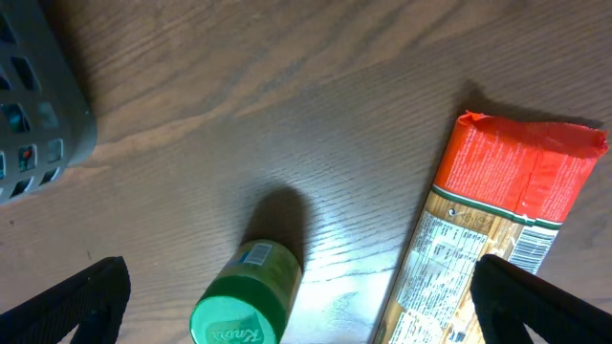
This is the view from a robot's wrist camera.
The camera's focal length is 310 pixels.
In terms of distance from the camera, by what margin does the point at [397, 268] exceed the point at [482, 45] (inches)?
about 2.2 inches
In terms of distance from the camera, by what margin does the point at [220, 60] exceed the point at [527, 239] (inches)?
about 1.8 inches
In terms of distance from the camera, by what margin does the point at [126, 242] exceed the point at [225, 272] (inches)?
about 3.4 inches
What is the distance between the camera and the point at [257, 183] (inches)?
about 10.7 inches
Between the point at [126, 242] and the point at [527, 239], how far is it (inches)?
about 13.9 inches
